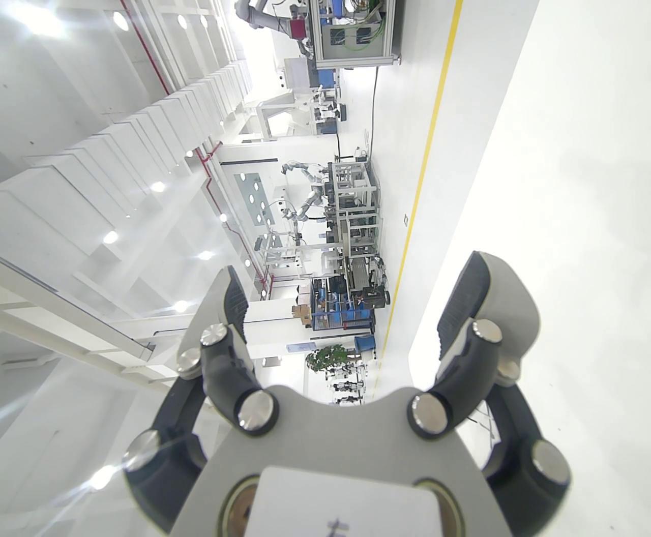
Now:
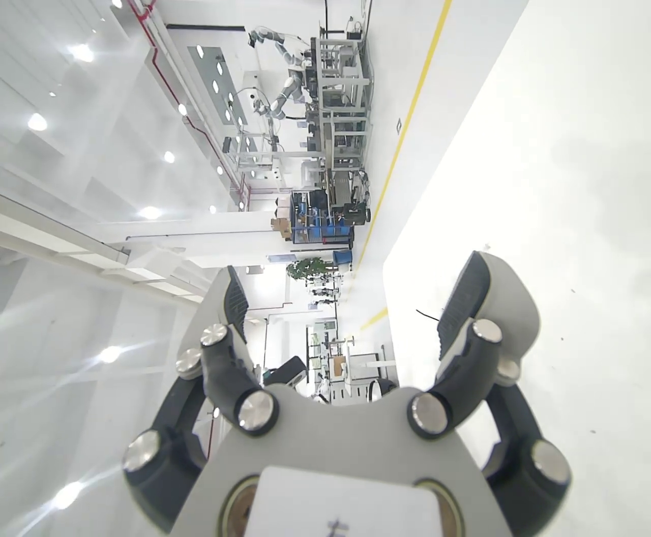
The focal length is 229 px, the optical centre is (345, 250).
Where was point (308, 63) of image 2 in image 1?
[326, 180]
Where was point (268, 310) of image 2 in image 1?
hidden
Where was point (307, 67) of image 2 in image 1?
[326, 183]
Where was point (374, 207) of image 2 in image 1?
[393, 290]
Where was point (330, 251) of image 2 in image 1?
[352, 337]
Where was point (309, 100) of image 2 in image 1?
[327, 205]
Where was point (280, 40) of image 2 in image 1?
[305, 167]
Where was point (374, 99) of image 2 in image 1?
[381, 200]
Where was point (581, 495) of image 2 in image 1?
out of view
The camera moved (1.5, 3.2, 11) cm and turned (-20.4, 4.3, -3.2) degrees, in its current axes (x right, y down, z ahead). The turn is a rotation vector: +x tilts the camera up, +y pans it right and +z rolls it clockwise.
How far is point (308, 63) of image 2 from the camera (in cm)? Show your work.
Same point in image 1: (326, 180)
Lens distortion: small
With the camera's turn undone = (326, 180) rotated by (20.4, -4.3, 3.2) degrees = (310, 72)
Shift in y = 72 - 63 = 9 px, too small to triangulate
Depth ≈ 366.3 cm
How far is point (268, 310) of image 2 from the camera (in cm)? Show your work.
Same point in image 1: hidden, so can't triangulate
Depth ≈ 668.2 cm
